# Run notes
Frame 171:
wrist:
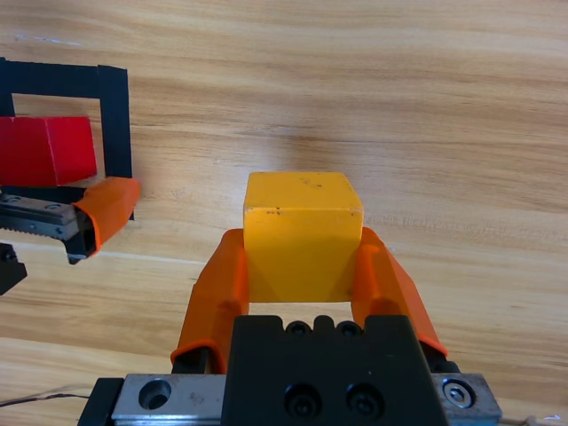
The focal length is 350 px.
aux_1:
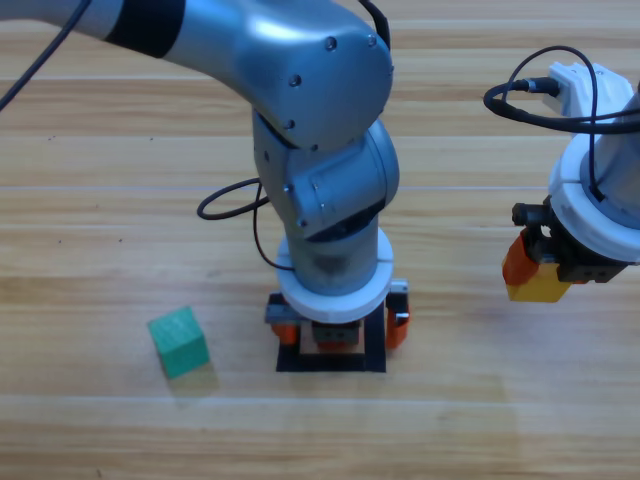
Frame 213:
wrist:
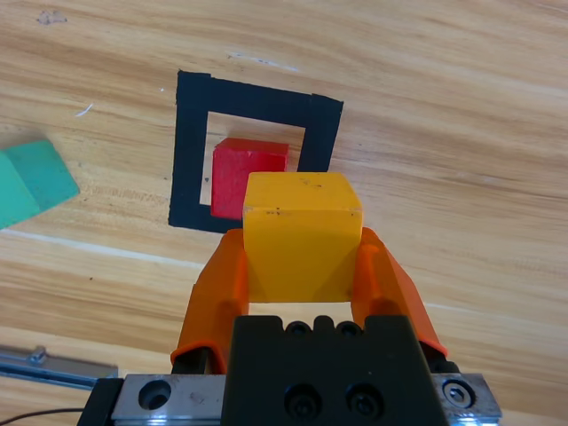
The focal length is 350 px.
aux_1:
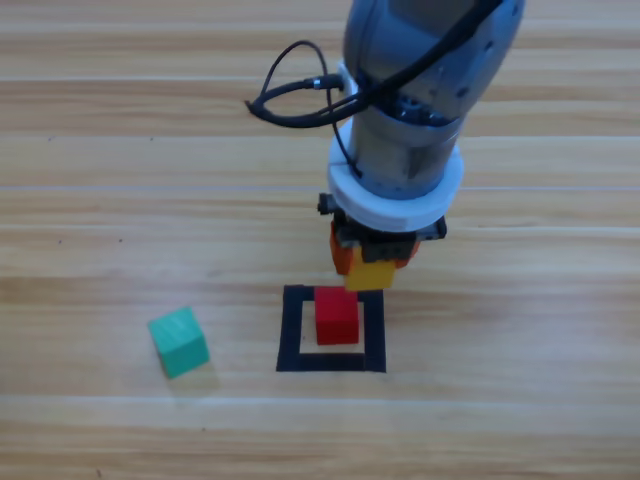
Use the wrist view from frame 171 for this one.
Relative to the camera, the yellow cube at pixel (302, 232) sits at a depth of one hundred twenty-two millimetres.
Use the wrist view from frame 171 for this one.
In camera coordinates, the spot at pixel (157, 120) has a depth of two hundred thirty millimetres.
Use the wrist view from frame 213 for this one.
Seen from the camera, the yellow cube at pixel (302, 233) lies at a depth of one hundred twenty-three millimetres.
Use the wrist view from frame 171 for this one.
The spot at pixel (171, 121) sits two hundred thirty millimetres from the camera.
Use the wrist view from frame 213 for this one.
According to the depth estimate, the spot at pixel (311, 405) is sixty-six millimetres from the camera.
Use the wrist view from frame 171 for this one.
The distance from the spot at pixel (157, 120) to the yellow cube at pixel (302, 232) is one hundred fifty-eight millimetres.
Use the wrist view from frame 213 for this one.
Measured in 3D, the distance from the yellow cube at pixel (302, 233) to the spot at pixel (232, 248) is twenty-six millimetres.
